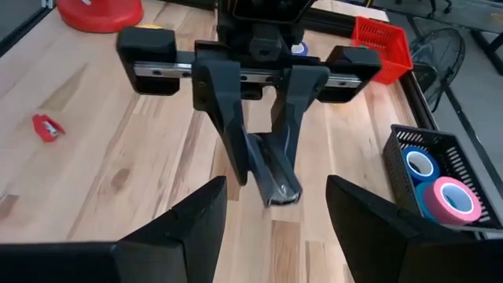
Aligning the claw with the pink tape roll seen at (451,200) in the tool frame takes 25.4 centimetres to the right and 14.0 centimetres down.
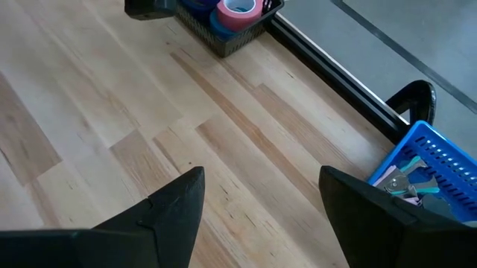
Aligning the claw with the blue roll seen at (224,33) in the tool frame takes 3.5 centimetres to the left and 6.8 centimetres up.
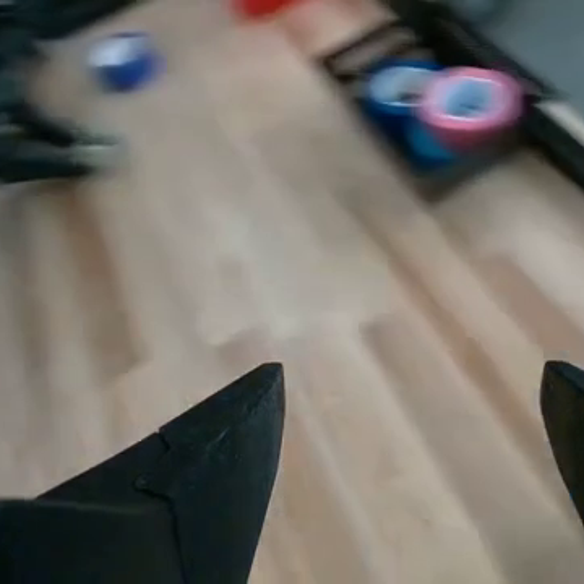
Aligning the claw with the pink roll in the tool frame takes 5.9 centimetres to the right and 4.9 centimetres up.
